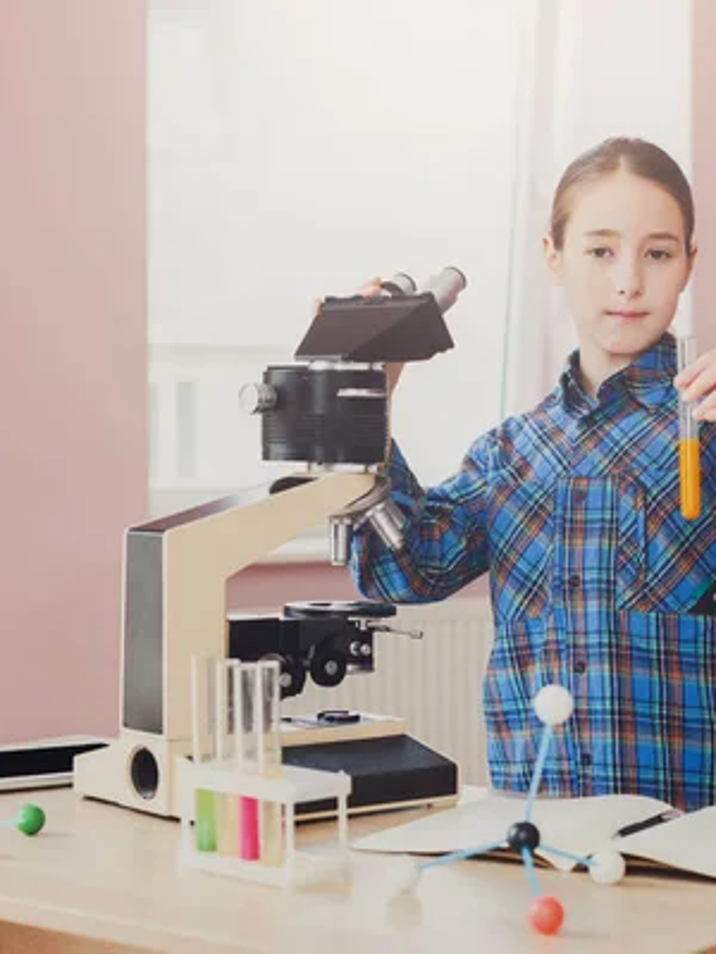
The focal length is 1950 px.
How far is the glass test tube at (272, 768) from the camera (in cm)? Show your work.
Opposite edges: (267, 660), (271, 864)
Actual span ~ 16.5 cm
Apparent span = sqrt((271 - 267)**2 + (864 - 660)**2) = 204 px
Distance from the camera = focal length * actual span / apparent span = 1950 * 16.5 / 204 = 157.7 cm
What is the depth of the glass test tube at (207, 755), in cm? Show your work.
Opposite edges: (209, 656), (209, 853)
Actual span ~ 16.8 cm
Apparent span = 853 - 656 = 197 px
Distance from the camera = focal length * actual span / apparent span = 1950 * 16.8 / 197 = 166.3 cm
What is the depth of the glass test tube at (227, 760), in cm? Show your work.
Opposite edges: (227, 659), (224, 855)
Actual span ~ 16.2 cm
Apparent span = sqrt((227 - 224)**2 + (855 - 659)**2) = 196 px
Distance from the camera = focal length * actual span / apparent span = 1950 * 16.2 / 196 = 161.2 cm
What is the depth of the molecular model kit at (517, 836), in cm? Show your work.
Opposite edges: (555, 684), (404, 889)
Actual span ~ 20.4 cm
Apparent span = sqrt((555 - 404)**2 + (889 - 684)**2) = 255 px
Distance from the camera = focal length * actual span / apparent span = 1950 * 20.4 / 255 = 156.0 cm
